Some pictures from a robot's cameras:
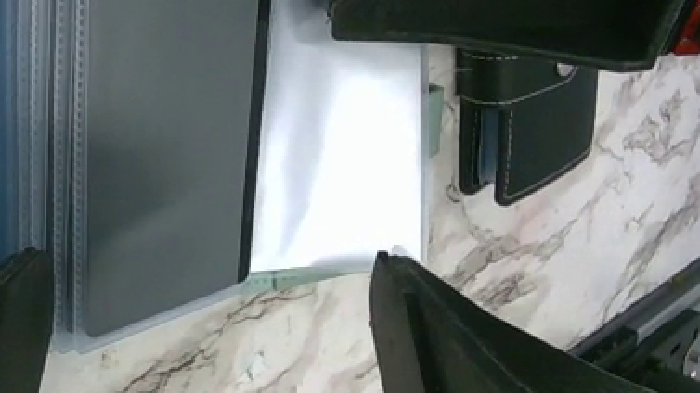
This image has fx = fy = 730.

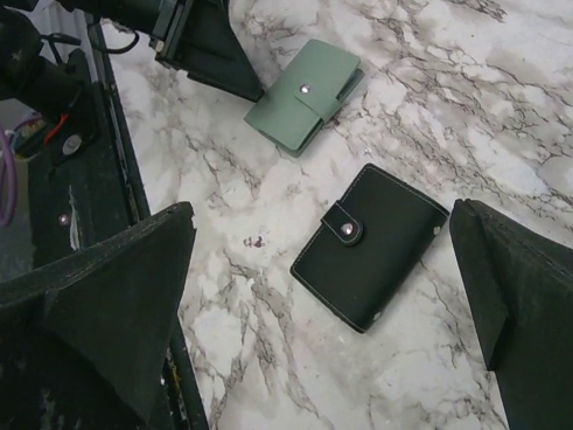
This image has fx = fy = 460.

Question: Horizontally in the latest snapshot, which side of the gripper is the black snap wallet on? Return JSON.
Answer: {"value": "right"}

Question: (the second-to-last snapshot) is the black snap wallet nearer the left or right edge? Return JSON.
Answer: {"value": "right"}

